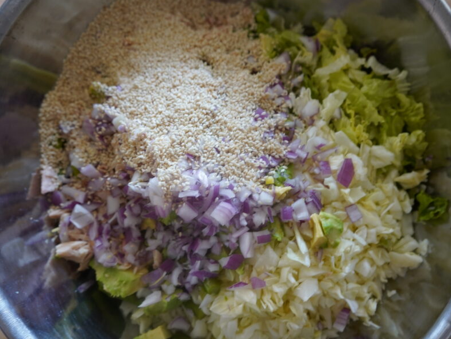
Grasp planning: width of the shredded chicken piece at pixel (75, 252)? Use a full sentence.
Answer: The true width of the shredded chicken piece at pixel (75, 252) is 0.011 meters.
the depth at the shredded chicken piece at pixel (75, 252)? Use a full sentence.
Answer: In camera coordinates, the shredded chicken piece at pixel (75, 252) has a depth of 0.305 meters.
Need to know how long the avocado chunk at pixel (118, 280) is before moving on. Use a full sentence.
Answer: Tip to tip, the avocado chunk at pixel (118, 280) measures about 0.029 meters.
Camera distance of the avocado chunk at pixel (118, 280)? Use a full sentence.
Answer: In this image, the depth of the avocado chunk at pixel (118, 280) is roughly 0.303 meters.
